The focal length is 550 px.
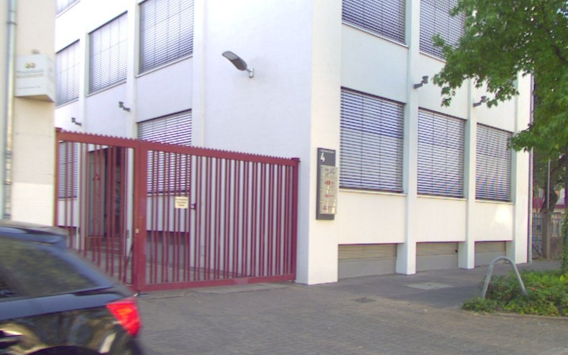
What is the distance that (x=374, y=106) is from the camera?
13753mm

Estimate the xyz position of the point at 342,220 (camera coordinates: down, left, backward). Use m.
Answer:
(0.97, -1.33, -12.65)

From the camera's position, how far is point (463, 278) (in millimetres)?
13324

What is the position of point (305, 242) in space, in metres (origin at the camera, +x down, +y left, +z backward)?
(1.37, -0.46, -11.88)

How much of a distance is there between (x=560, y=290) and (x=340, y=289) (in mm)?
3786

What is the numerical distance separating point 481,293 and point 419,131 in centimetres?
611

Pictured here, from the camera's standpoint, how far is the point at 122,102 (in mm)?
17501

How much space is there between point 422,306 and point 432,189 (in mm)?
6620

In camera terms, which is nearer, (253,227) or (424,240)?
(253,227)

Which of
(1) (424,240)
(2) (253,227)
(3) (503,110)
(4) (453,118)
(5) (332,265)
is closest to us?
(5) (332,265)

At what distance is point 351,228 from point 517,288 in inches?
157

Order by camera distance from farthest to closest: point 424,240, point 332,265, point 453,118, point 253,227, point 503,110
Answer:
1. point 503,110
2. point 453,118
3. point 424,240
4. point 253,227
5. point 332,265

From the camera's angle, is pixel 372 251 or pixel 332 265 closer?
pixel 332 265

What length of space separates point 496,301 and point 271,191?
4.69 m

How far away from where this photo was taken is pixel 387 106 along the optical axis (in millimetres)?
14123

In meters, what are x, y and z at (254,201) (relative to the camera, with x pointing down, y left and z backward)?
(0.57, 0.73, -13.15)

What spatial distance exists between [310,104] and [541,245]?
43.0ft

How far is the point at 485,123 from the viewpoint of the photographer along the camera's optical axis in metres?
17.7

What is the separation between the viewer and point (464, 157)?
16.7 meters

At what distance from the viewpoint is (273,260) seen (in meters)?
12.5

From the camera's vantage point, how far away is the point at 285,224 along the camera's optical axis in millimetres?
11949

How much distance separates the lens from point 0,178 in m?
7.42

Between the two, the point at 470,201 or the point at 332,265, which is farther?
the point at 470,201
